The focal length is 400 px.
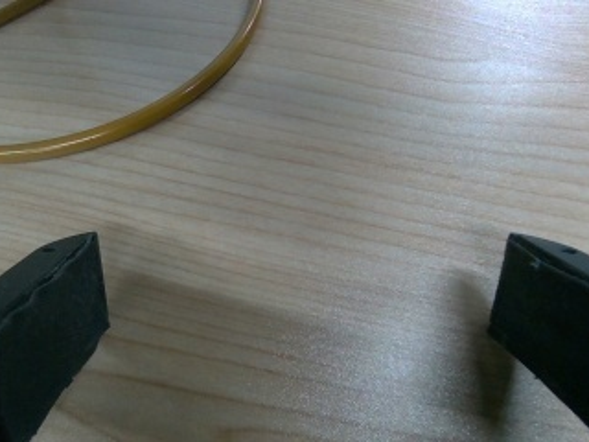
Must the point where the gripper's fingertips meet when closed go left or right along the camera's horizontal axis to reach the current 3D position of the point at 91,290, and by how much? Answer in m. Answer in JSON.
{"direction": "left", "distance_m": 0.043}

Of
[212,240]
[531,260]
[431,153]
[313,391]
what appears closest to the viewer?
[531,260]

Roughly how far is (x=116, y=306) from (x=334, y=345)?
0.230 ft

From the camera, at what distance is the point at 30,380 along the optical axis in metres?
0.062

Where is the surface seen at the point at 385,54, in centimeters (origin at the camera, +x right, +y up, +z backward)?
(4.2, 7.8, -19.0)

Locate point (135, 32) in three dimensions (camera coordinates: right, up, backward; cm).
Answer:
(-7.7, 9.2, -18.7)

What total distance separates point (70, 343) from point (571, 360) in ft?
0.309

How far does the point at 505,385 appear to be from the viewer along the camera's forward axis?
116 millimetres

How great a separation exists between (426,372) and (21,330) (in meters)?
0.108

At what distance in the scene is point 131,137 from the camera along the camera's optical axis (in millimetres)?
157

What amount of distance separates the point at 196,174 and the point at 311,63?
0.078 meters

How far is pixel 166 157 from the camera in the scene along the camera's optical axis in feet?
0.505

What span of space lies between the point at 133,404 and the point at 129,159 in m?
0.089

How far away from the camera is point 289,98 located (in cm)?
17.3

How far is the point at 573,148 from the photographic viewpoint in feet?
0.556

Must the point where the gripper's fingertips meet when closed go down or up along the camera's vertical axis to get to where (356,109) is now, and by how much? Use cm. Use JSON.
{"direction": "up", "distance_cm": 5.4}

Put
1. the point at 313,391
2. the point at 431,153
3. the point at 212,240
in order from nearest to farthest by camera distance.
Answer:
1. the point at 313,391
2. the point at 212,240
3. the point at 431,153

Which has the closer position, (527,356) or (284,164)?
(527,356)

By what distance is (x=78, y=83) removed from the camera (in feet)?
0.555

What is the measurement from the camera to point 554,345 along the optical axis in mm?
80

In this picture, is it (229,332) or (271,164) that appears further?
(271,164)

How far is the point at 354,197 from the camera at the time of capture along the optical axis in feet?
0.496

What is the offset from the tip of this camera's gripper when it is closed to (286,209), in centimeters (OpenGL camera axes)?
(-0.3, 1.1, -3.4)

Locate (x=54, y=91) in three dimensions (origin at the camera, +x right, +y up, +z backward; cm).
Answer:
(-10.5, 5.7, -16.6)

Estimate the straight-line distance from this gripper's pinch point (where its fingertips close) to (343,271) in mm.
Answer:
31

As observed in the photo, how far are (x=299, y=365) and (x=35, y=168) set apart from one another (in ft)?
0.403

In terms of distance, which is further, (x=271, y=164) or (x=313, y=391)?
(x=271, y=164)
